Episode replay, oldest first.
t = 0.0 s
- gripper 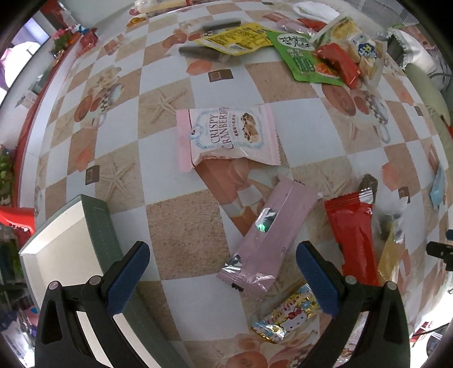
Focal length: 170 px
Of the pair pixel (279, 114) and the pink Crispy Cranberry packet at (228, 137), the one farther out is pixel (279, 114).
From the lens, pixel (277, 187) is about 13.3 cm away.
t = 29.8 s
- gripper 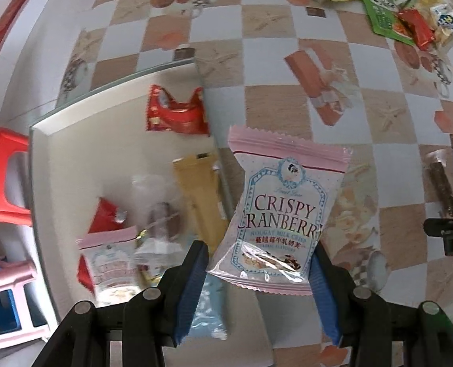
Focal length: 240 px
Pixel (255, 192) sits 10.3 cm from the camera.
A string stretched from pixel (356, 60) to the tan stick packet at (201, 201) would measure 23.4 cm.
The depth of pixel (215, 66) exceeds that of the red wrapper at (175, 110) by 4.3 cm.
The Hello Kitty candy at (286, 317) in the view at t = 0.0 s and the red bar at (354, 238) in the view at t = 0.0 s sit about 8.3 cm from each other.
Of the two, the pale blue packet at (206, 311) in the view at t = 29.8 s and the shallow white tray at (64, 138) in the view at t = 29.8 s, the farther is the shallow white tray.
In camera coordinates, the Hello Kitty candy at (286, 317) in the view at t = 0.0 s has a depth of 11.1 cm.
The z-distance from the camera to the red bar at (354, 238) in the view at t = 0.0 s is 9.5 cm.
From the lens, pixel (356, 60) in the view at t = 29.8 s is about 22.9 cm away.
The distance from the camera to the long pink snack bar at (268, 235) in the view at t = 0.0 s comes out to 12.7 cm.
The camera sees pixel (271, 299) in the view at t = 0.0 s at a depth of 11.7 cm.
